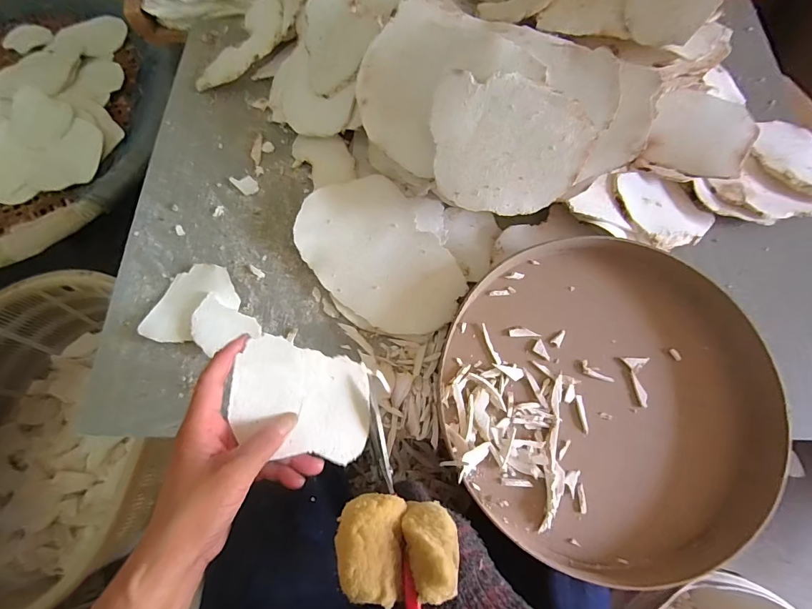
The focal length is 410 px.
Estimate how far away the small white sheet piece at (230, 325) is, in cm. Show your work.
Opposite edges: (200, 301), (260, 336)
Real size ≈ 7.2 cm
Size in pixels = sqrt((260 - 200)^2 + (336 - 301)^2) = 69 px
Distance = focal length * real size / size in pixels = 410 * 7.2 / 69 = 42.8 cm
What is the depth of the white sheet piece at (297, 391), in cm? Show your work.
Opposite edges: (228, 401), (369, 402)
Real size ≈ 11.2 cm
Size in pixels = sqrt((369 - 228)^2 + (402 - 401)^2) = 141 px
Distance = focal length * real size / size in pixels = 410 * 11.2 / 141 = 32.6 cm
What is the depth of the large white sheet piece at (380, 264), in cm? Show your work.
Opposite edges: (300, 256), (454, 257)
Real size ≈ 16.7 cm
Size in pixels = sqrt((454 - 300)^2 + (257 - 256)^2) = 154 px
Distance = focal length * real size / size in pixels = 410 * 16.7 / 154 = 44.5 cm
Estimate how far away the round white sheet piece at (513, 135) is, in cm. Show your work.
Opposite edges: (430, 132), (596, 132)
Real size ≈ 15.5 cm
Size in pixels = 596 - 430 = 166 px
Distance = focal length * real size / size in pixels = 410 * 15.5 / 166 = 38.3 cm
